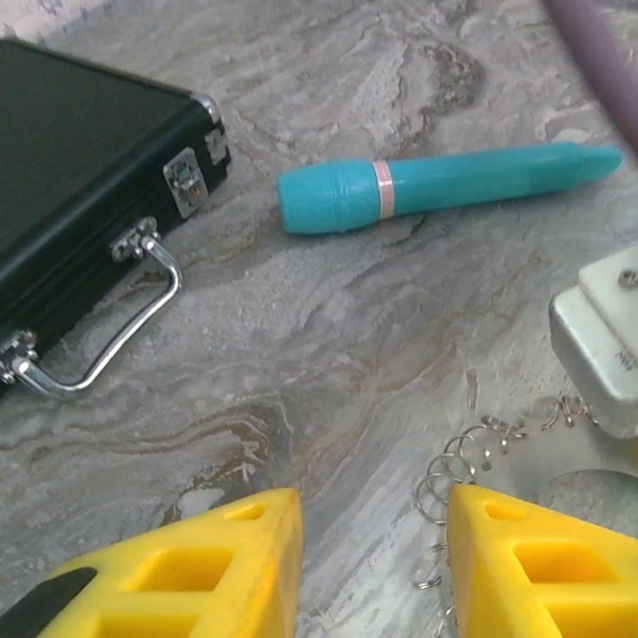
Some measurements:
Taken left-right from the claw, the teal pen is located 1.8 centimeters to the left.
The depth at the teal pen is 31.6 centimeters.
